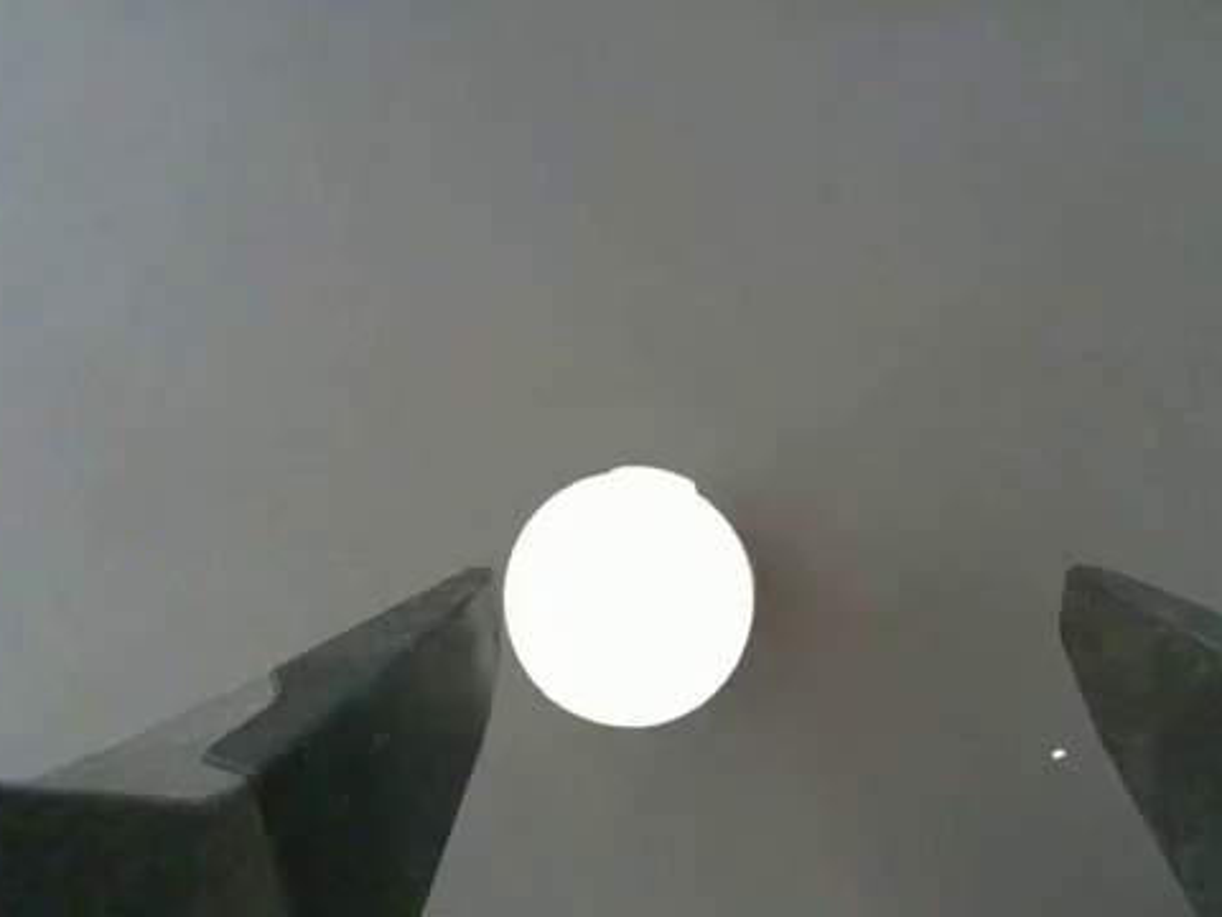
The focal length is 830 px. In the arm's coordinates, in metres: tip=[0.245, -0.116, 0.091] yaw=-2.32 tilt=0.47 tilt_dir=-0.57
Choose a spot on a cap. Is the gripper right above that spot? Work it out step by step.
Cap: pixel (632, 594)
Going straight down, the gripper lands at: (779, 584)
Offset right in the image ≈ -0.028 m
Offset up in the image ≈ 0.000 m
Image right, in the arm's axes = (cos(yaw), sin(yaw)) = (cos(-2.32), sin(-2.32)) = (-0.681, -0.732)
Image up, in the arm's axes = (-sin(yaw), cos(yaw)) = (0.732, -0.681)
Move = offset right * image right + offset up * image up = -0.028 * (-0.681, -0.732) + 0.000 * (0.732, -0.681) = (0.019, 0.020) m
New position = tip + move = (0.245, -0.116) + (0.019, 0.020) = (0.264, -0.096) m
Length of the move = sqrt(0.019^2 + 0.020^2) = 0.028 m
Lined up (within 0.02 m)? 0.028 >= 0.02, so no
